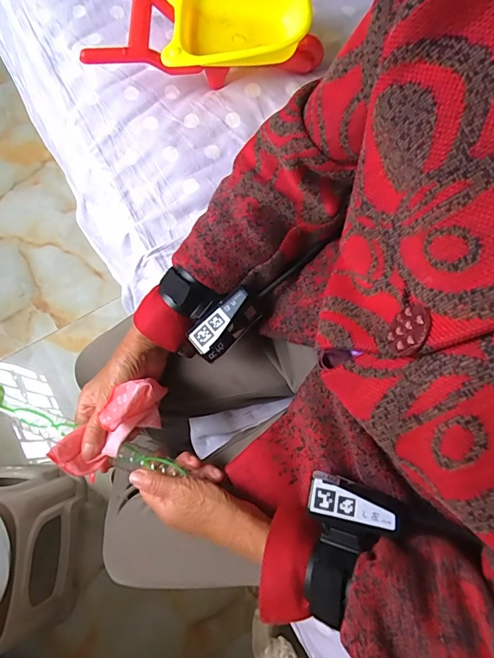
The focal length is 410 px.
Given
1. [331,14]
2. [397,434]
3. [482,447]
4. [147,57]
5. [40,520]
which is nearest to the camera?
[482,447]

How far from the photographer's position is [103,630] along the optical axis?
87.3 cm

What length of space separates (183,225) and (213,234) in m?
0.191

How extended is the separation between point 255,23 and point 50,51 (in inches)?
11.79

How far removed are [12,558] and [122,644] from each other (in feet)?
1.247

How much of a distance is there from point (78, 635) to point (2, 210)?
0.997m

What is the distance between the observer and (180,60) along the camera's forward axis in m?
0.492

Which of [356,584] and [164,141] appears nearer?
[356,584]

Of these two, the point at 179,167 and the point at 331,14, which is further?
the point at 331,14

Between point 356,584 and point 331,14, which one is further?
point 331,14

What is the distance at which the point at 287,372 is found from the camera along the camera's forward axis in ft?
1.341

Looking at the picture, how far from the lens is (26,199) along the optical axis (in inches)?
41.09

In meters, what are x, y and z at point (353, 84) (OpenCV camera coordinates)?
(0.065, -0.150, 0.250)

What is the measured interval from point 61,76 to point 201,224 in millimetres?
401

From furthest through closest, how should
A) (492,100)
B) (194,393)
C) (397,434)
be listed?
(194,393) → (397,434) → (492,100)

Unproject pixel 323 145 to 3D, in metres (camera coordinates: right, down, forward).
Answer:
(0.053, -0.130, 0.288)

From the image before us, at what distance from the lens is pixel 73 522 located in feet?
2.765

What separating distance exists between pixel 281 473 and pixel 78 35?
25.21 inches

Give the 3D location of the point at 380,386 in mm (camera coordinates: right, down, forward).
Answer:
(75, 32, 237)

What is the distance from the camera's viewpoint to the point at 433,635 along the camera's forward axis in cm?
25.6

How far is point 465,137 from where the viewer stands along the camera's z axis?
175mm

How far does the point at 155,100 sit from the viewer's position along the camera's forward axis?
1.818 feet

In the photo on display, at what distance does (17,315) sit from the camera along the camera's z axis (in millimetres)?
992
